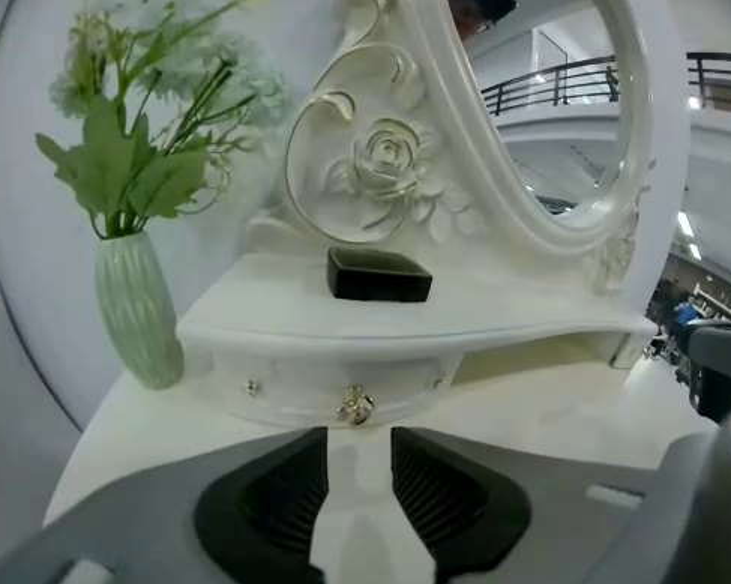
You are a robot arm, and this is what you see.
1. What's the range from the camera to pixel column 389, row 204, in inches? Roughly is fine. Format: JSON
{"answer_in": 8}
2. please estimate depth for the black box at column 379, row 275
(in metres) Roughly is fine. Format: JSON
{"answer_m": 0.14}
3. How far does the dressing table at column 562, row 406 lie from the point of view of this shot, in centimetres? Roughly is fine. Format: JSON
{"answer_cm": 15}
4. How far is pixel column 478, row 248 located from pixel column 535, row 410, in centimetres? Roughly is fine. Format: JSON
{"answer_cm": 18}
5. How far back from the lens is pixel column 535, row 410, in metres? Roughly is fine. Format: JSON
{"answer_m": 0.15}
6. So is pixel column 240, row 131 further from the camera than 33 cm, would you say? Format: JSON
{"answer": false}
